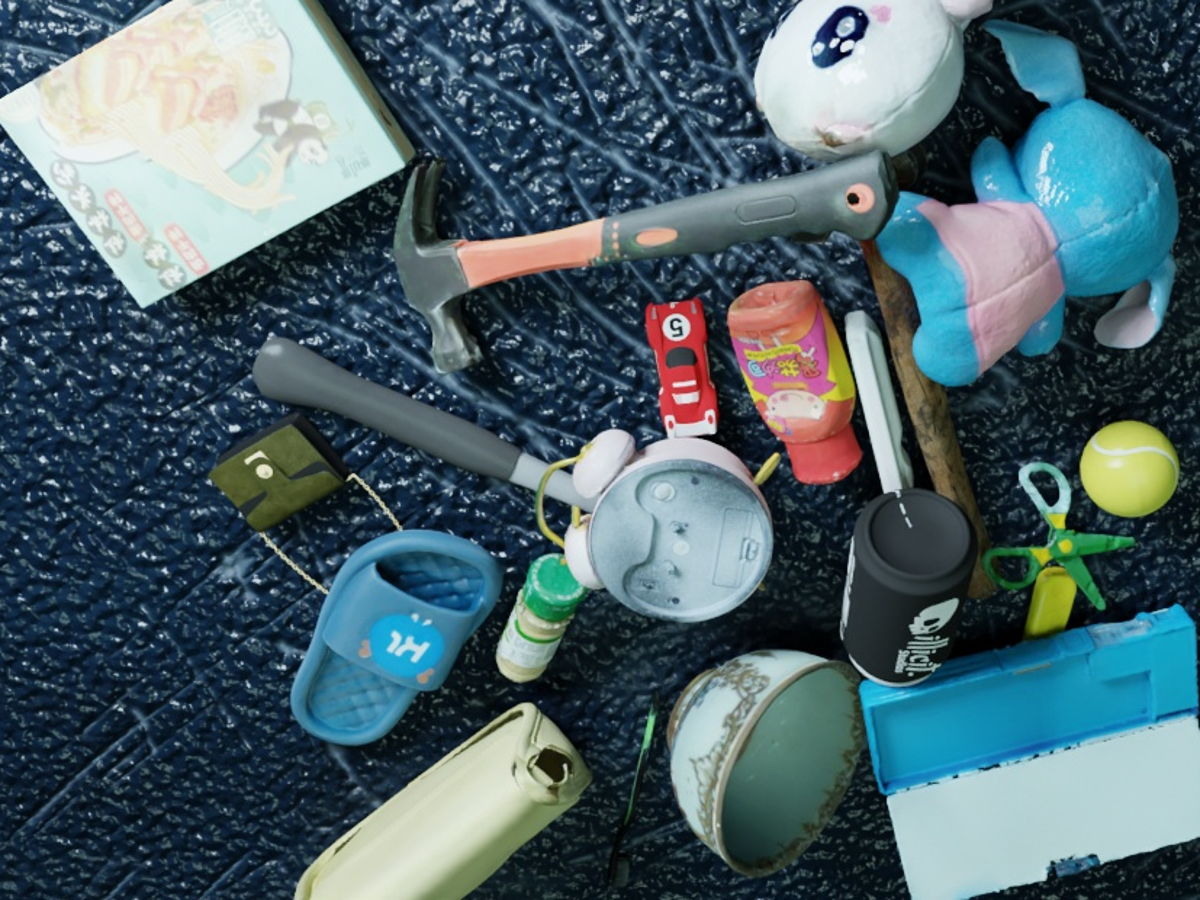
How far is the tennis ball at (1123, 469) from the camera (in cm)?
90.5
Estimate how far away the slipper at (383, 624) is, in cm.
92.3
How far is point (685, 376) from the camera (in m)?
0.870
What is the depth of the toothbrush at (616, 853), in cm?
101.6
